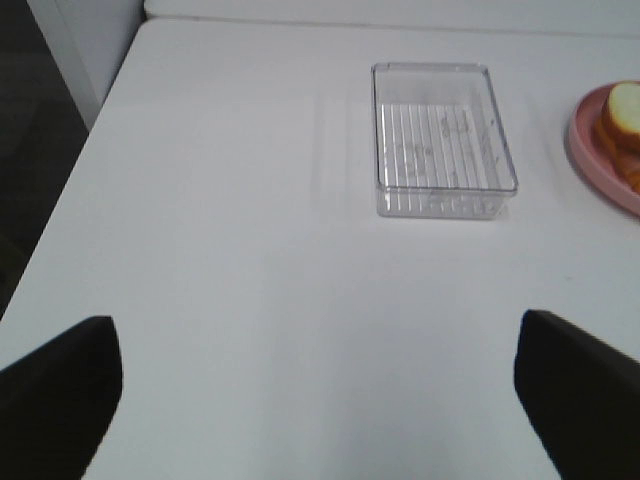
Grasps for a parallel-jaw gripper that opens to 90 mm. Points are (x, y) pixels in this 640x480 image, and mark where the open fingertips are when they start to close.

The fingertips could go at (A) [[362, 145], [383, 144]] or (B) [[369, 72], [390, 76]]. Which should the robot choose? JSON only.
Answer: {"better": "A", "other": "finger_hits_object"}

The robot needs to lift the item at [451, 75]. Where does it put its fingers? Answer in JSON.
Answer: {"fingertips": [[361, 139], [384, 140]]}

